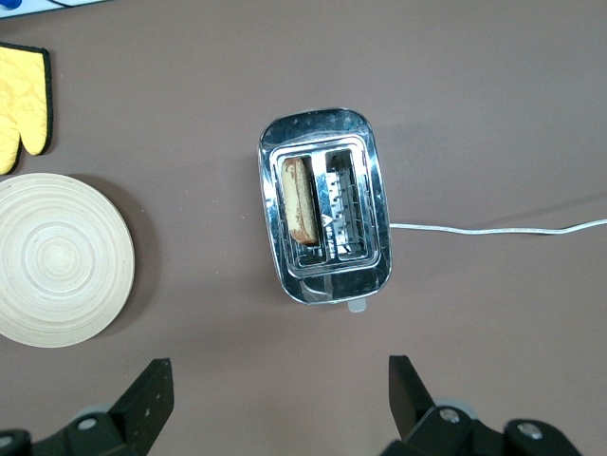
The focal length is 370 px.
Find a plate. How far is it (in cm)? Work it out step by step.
Pixel: (66, 244)
Edge pixels: (67, 177), (67, 345)
Size in the image = 345 - 177 = 168 px
Real size ~ 29.3 cm
Distance = focal length * real size / size in the image = 370 * 29.3 / 168 = 64.5 cm
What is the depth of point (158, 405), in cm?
13.5
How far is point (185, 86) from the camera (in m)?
0.640
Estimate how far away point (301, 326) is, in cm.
66.4
